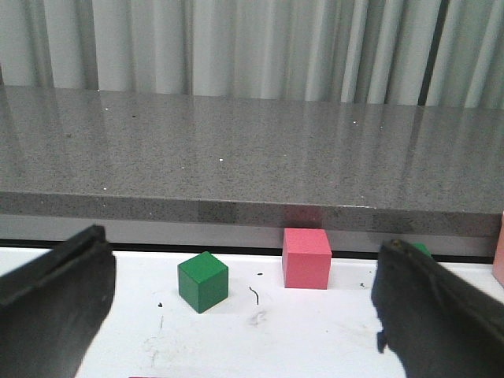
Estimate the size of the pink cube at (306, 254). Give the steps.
True size ~ 8.0 cm
Endpoints: (305, 287), (307, 229)
Apparent size = sqrt((307 - 305)**2 + (287 - 229)**2) = 58 px
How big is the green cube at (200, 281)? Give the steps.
True size ~ 7.4 cm
Endpoints: (179, 294), (227, 266)
Apparent size = sqrt((227 - 179)**2 + (294 - 266)**2) = 56 px
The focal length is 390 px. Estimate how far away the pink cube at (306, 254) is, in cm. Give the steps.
Depth = focal length * true size / apparent size = 390 * 8.0 / 58 = 53.8 cm
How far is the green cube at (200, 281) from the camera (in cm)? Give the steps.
Depth = focal length * true size / apparent size = 390 * 7.4 / 56 = 51.5 cm
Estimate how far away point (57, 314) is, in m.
0.077
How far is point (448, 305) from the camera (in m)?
0.075
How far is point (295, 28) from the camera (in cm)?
105.2
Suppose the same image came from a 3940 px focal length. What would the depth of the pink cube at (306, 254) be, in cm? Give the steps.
Depth = focal length * true size / apparent size = 3940 * 8.0 / 58 = 543.4 cm
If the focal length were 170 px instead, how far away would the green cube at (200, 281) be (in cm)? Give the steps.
Depth = focal length * true size / apparent size = 170 * 7.4 / 56 = 22.5 cm
